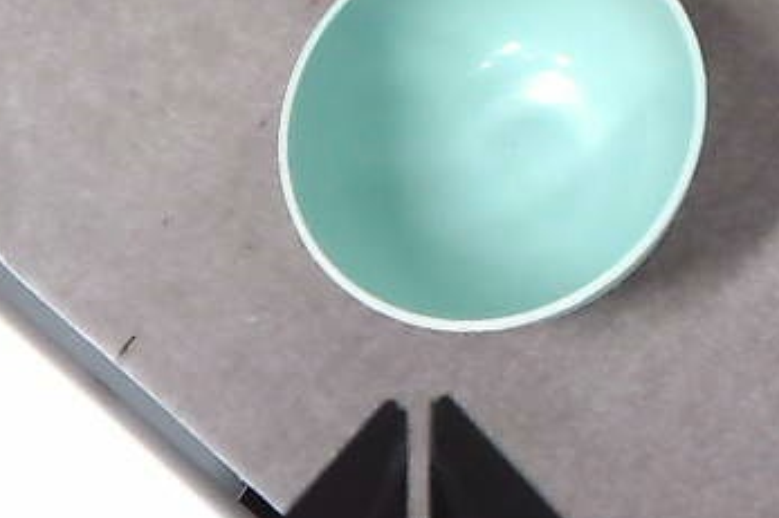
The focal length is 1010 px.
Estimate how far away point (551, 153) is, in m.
0.321
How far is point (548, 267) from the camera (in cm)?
30.1
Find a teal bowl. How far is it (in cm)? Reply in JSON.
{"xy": [492, 119], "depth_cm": 33.1}
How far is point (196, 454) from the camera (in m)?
0.336
